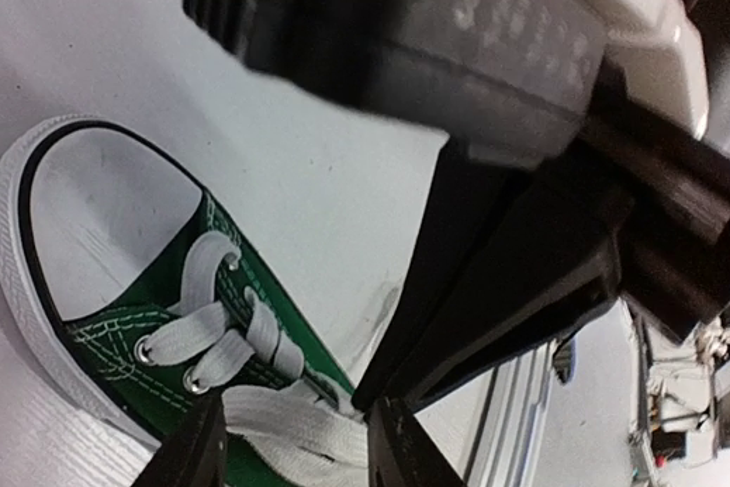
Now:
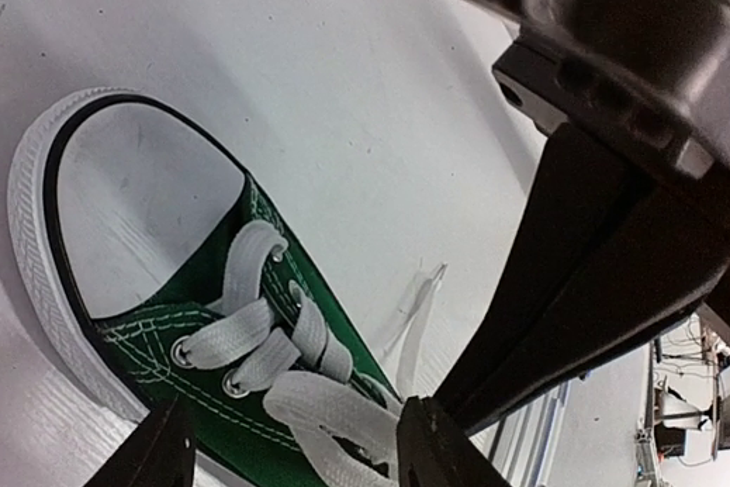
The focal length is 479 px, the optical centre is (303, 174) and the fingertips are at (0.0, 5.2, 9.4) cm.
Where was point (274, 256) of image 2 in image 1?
[230, 264]
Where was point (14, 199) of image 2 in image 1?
out of view
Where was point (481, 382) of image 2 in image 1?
[398, 365]
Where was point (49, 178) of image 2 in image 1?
[23, 195]
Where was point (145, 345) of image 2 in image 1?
[111, 344]
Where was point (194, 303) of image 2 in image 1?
[154, 305]
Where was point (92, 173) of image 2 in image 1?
[60, 191]
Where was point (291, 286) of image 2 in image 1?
[246, 291]
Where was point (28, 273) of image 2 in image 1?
[7, 282]
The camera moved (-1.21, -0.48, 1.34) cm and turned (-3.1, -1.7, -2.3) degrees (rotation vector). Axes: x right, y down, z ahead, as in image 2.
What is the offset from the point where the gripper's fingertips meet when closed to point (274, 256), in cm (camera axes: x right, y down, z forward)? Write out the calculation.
Same point in image 1: (230, 264)
Lens distortion: small
Without the rotation = (230, 264) rotated by (3.1, 1.7, 2.3) degrees = (242, 234)
Disparity in x = 242 - 274 = -32 px
Pixels from centre = 242 - 303 = -61 px
Depth = (focal length · move right - pixels from centre · move ahead) / disparity = (479 · (-1.21) - (-61) · 1.34) / (-32) = (-579.59 - (-81.74)) / (-32) = -497.85 / (-32) = 15.6 cm
Right of the camera = (x - centre x) · depth / focal length = (274 - 303) · 15.6 / 479 = -0.9 cm
Down from the camera = (y - centre y) · depth / focal length = (256 - 174) · 15.6 / 479 = 2.7 cm
Offset = (right, down, depth) - fingertips = (-0.9, 2.7, 15.6) - (0.0, 5.2, 9.4) = (-0.9, -2.5, 6.2) cm
Between the fingers? no
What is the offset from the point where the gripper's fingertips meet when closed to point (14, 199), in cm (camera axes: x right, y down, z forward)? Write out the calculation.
Same point in image 1: out of view, so can't triangulate
Estimated depth ≈ 11.2 cm
Right of the camera ≈ -7.7 cm
Down from the camera ≈ 0.7 cm
Offset = (right, down, depth) - fingertips = (-7.7, 0.7, 11.2) - (0.0, 5.2, 9.4) = (-7.7, -4.5, 1.8) cm
Between the fingers? no
